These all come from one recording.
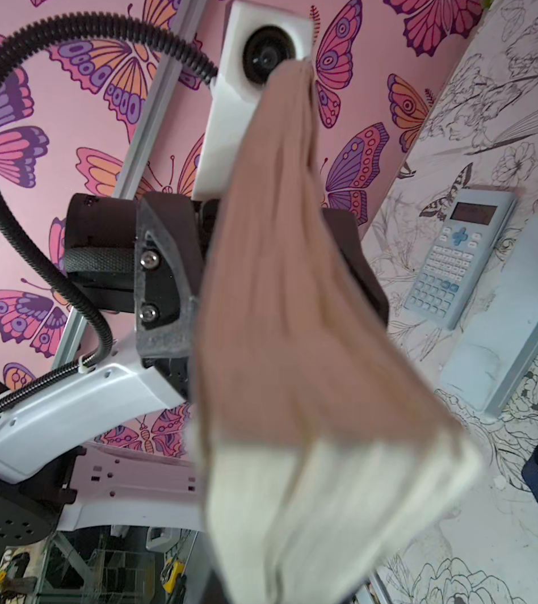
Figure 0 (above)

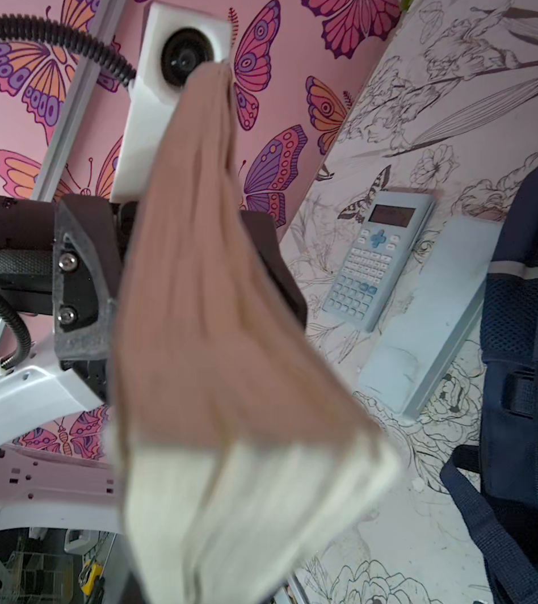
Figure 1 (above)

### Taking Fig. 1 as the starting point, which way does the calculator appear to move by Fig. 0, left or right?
right

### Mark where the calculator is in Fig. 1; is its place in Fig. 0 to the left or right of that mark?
right

